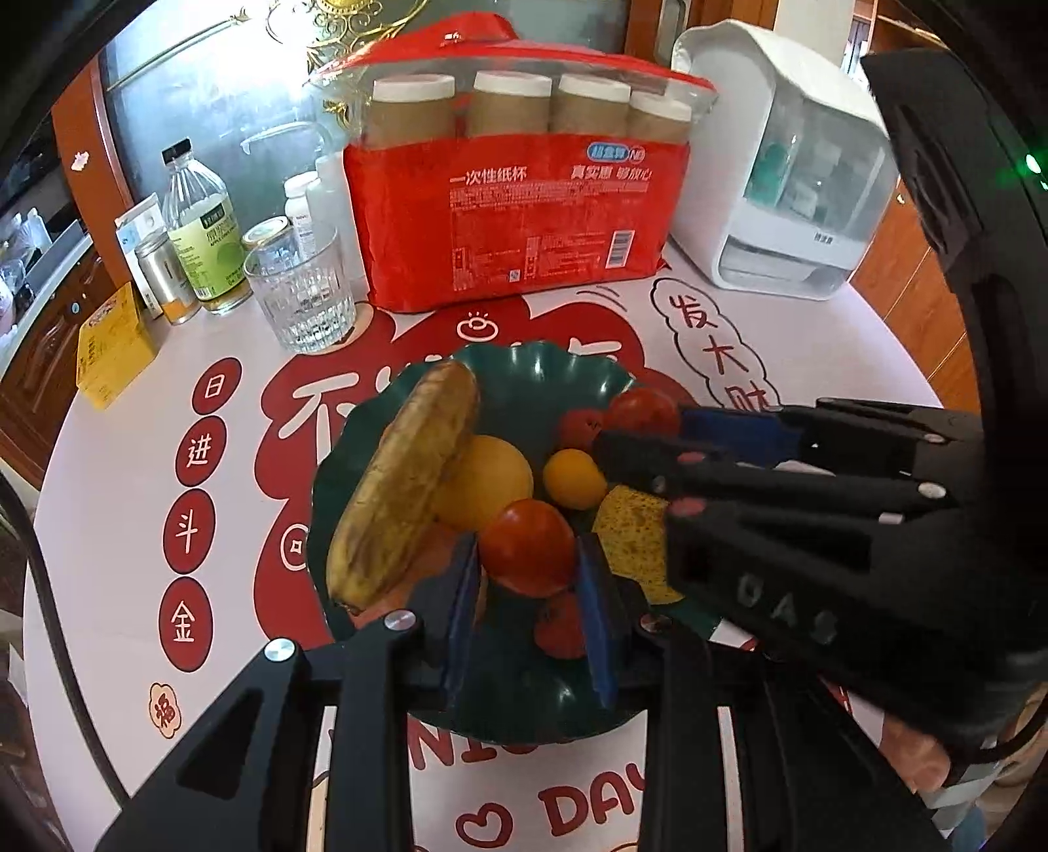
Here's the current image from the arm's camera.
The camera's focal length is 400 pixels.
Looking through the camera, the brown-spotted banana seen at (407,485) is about 138 mm away.
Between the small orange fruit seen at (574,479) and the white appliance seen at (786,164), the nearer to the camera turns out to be the small orange fruit.
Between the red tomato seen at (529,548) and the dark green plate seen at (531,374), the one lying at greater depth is the dark green plate.
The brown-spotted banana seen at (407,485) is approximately 29 mm in width.
